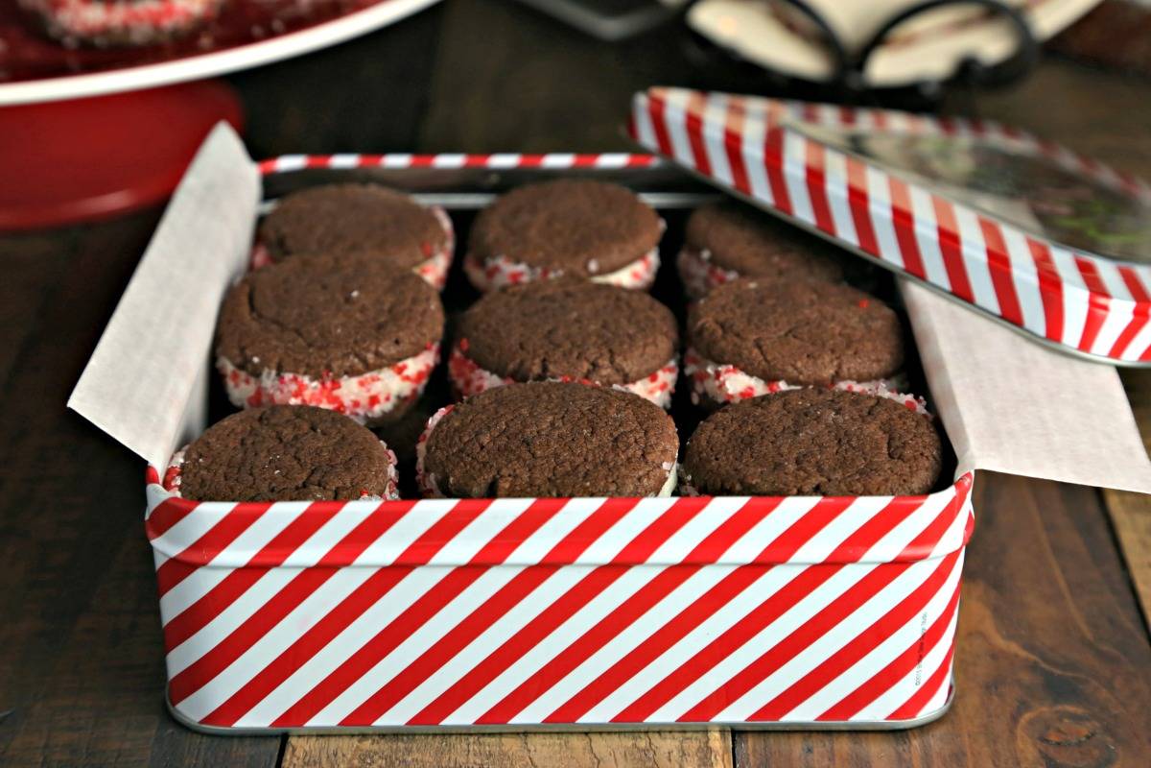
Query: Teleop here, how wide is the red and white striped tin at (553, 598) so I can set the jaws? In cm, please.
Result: 17.6 centimeters
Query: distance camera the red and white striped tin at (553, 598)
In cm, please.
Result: 43.5 centimeters
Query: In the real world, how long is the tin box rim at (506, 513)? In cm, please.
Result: 17.7 centimeters
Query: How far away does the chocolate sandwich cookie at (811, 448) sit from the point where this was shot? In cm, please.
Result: 46.5 centimeters
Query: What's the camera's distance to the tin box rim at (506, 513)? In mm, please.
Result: 423 millimeters
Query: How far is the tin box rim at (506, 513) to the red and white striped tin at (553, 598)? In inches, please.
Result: 1.0 inches
